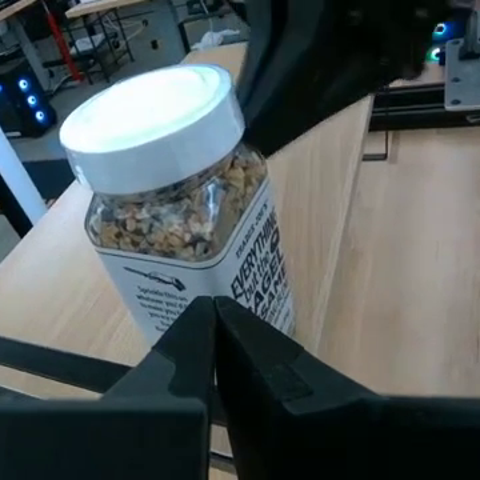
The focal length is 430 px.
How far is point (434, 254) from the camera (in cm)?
36.2
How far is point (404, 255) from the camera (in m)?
0.370
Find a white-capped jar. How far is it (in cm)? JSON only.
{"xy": [180, 222], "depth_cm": 11.0}
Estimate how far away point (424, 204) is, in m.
0.407
